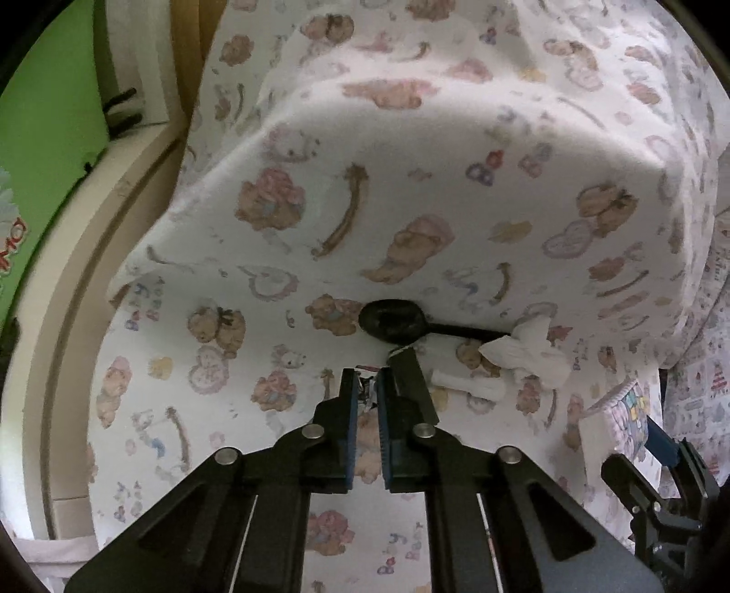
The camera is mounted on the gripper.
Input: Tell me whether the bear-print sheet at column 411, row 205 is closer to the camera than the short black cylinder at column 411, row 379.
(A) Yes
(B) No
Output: A
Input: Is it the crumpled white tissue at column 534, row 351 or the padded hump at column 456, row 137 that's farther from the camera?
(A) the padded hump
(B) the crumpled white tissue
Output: B
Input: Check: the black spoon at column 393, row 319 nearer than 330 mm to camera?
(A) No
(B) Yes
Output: B
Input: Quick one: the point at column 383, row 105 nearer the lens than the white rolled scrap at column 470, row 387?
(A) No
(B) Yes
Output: B
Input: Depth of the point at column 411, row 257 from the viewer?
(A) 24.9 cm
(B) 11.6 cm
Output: B
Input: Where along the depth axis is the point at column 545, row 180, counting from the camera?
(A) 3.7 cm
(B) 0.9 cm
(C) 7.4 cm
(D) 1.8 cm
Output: C
